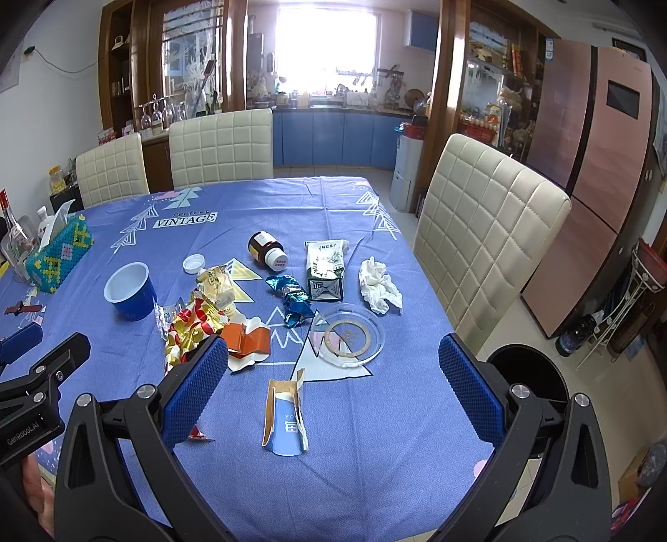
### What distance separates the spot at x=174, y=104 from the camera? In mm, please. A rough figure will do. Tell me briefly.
The camera is 1325 mm from the spot at x=174, y=104.

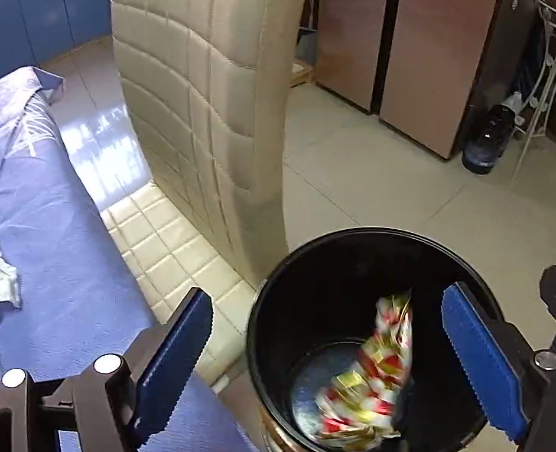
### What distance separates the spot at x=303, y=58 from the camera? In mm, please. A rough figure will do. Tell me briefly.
The camera is 1818 mm from the spot at x=303, y=58.

